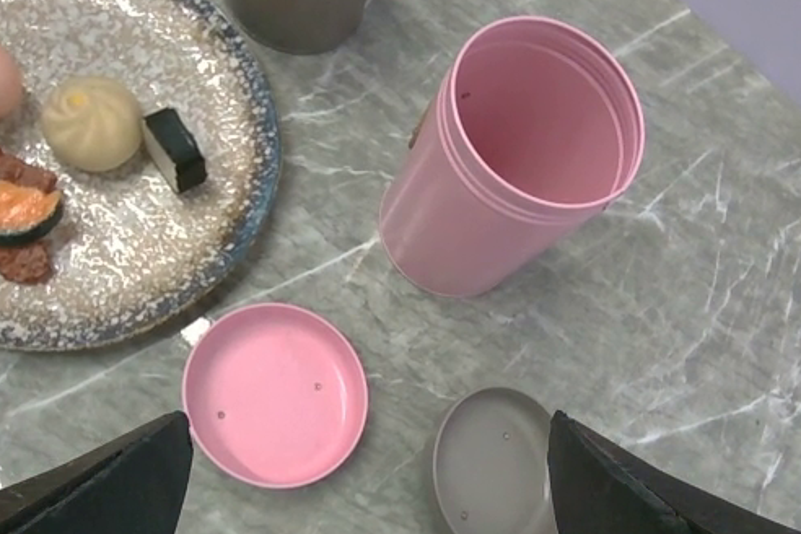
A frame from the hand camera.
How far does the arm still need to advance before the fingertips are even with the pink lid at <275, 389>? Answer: 157 millimeters
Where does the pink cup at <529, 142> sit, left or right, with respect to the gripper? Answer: right
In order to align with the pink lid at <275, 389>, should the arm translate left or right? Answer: left
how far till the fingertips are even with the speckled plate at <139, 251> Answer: 220 millimeters
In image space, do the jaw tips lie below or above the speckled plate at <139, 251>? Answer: below
